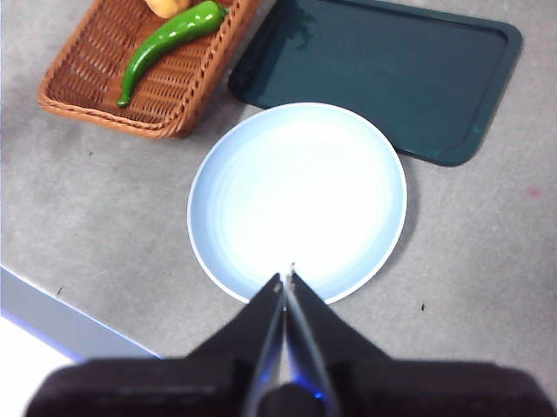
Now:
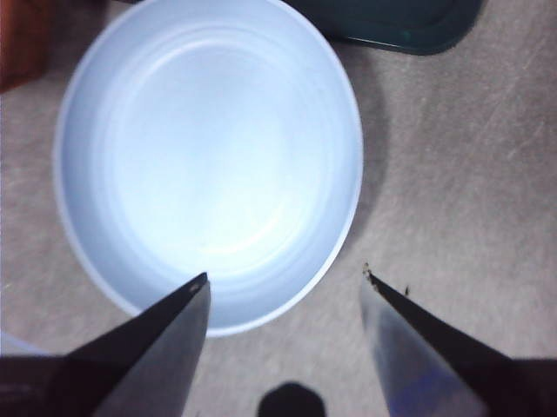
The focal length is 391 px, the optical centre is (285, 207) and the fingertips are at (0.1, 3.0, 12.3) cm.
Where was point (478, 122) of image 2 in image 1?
[475, 207]
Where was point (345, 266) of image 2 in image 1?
[381, 284]
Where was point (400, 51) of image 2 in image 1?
[430, 161]
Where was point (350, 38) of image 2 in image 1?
[401, 149]
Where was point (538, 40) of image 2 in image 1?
[510, 169]
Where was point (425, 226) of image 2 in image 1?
[438, 264]
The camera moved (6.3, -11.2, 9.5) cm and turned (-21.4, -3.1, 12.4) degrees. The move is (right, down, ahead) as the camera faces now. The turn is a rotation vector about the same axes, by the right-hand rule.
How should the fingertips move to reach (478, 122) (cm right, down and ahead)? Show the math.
Match in image 1: (475, 207)
Lens distortion: small
With the camera's turn undone = (475, 207) rotated by (21.4, 3.1, -12.4) degrees = (500, 2)
Disparity in y = 2 - 122 = -120 px
Pixels from centre = 2 - 207 = -205 px
Depth = (focal length · move down - pixels from centre · move ahead) / disparity = (391 · (-11.2) - (-205) · 9.5) / (-120) = (-4379.2 - (-1947.5)) / (-120) = -2431.7 / (-120) = 20.3 cm
Right of the camera = (x - centre x) · depth / focal length = (478 - 285) · 20.3 / 391 = 10.0 cm
Down from the camera = (y - centre y) · depth / focal length = (122 - 207) · 20.3 / 391 = -4.4 cm
Offset = (right, down, depth) - fingertips = (10.0, -4.4, 20.3) - (0.1, 3.0, 12.3) = (9.9, -7.4, 8.0) cm
Between the fingers? no
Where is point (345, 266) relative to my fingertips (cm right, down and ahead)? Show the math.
Match in image 1: (381, 284)
Lens distortion: small
With the camera's turn undone = (381, 284) rotated by (21.4, 3.1, -12.4) degrees = (403, 112)
Disparity in y = 112 - 266 = -154 px
Pixels from centre = 112 - 207 = -95 px
Depth = (focal length · move down - pixels from centre · move ahead) / disparity = (391 · (-11.2) - (-95) · 9.5) / (-154) = (-4379.2 - (-902.5)) / (-154) = -3476.7 / (-154) = 22.6 cm
Right of the camera = (x - centre x) · depth / focal length = (345 - 285) · 22.6 / 391 = 3.5 cm
Down from the camera = (y - centre y) · depth / focal length = (266 - 207) · 22.6 / 391 = 3.4 cm
Offset = (right, down, depth) - fingertips = (3.5, 3.4, 22.6) - (0.1, 3.0, 12.3) = (3.4, 0.4, 10.3) cm
Between the fingers? no
